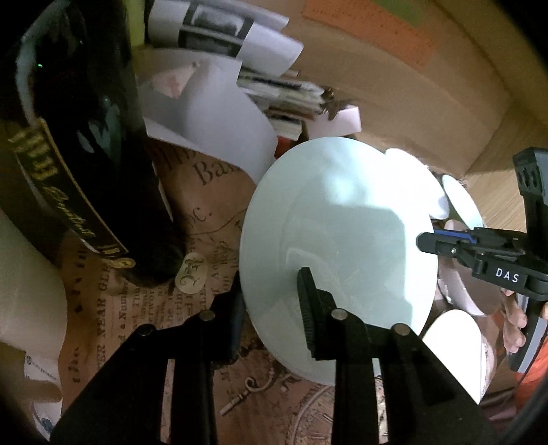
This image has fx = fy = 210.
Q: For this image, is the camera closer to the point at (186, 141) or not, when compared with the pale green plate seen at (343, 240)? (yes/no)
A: yes
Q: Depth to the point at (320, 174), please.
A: 15 cm
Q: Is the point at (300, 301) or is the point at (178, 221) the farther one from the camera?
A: the point at (178, 221)
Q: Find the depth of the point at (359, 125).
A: 23 cm
